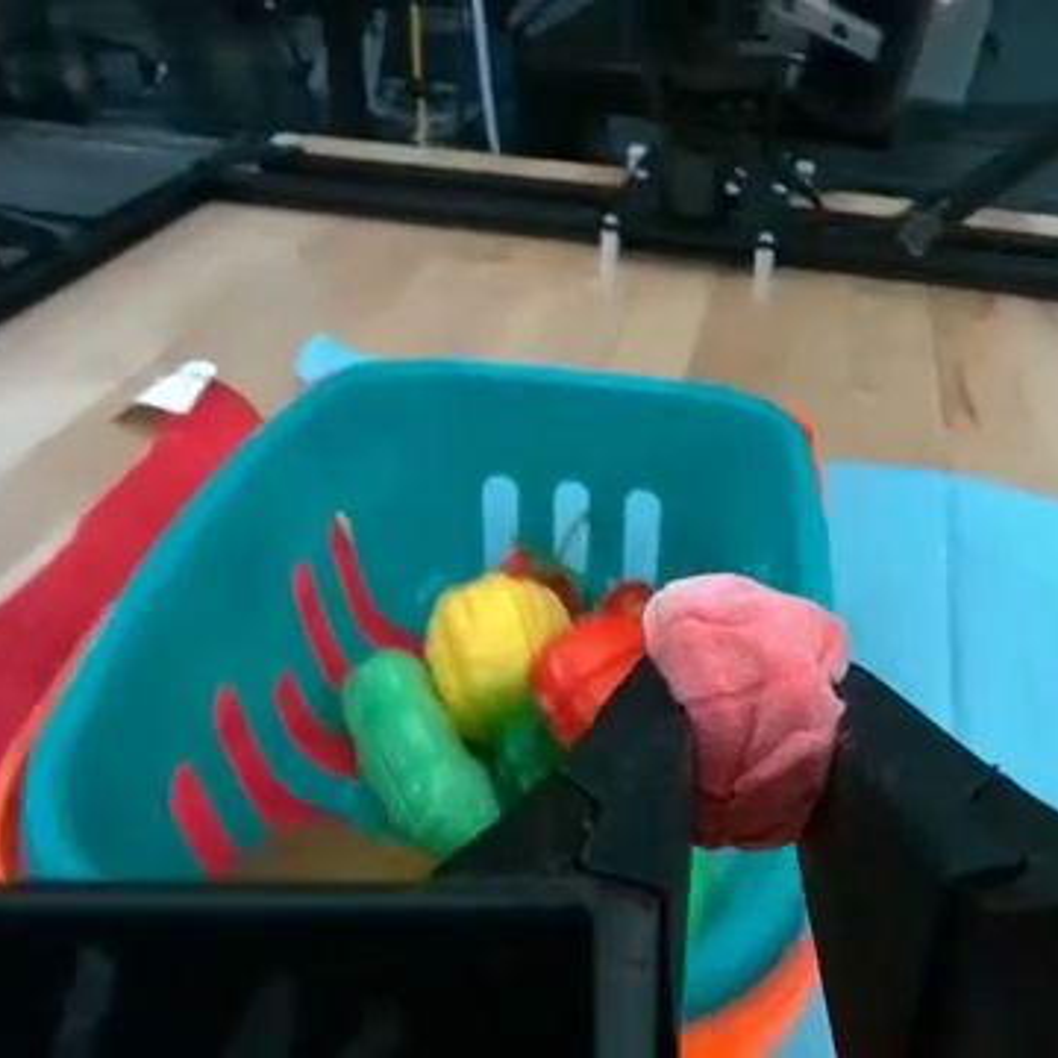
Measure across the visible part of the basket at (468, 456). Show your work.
Actual size ≈ 22.5 cm
Edges: (27, 772), (754, 399)
Apparent size = sqrt((754 - 27)^2 + (772 - 399)^2) = 817 px
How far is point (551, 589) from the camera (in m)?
0.339
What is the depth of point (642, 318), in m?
0.589
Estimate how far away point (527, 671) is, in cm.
29.1
